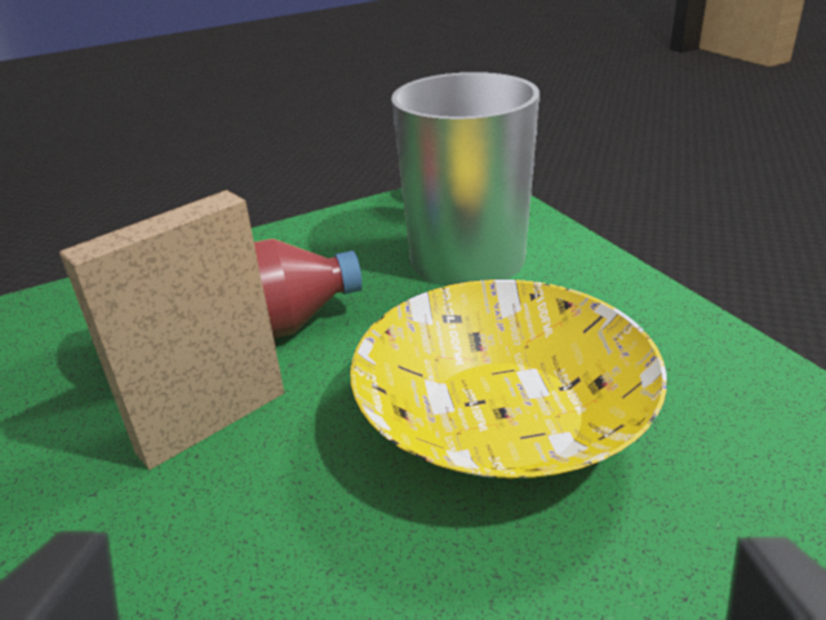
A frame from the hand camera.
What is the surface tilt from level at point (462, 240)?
about 87 deg

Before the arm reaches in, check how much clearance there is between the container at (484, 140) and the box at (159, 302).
about 15.6 cm

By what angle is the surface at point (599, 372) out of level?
about 40 deg

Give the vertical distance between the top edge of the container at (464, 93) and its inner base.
about 13.5 cm

